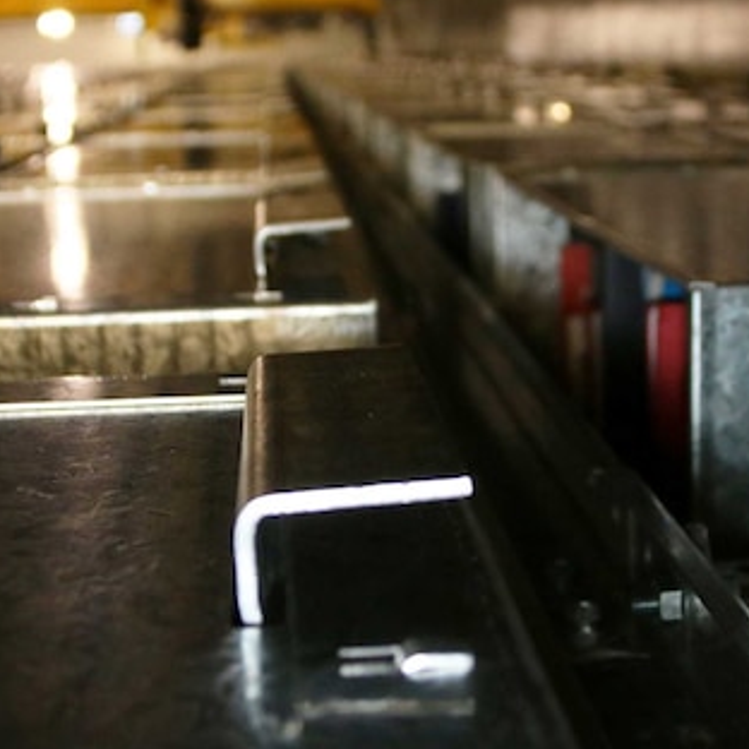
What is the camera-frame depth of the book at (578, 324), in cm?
260.4
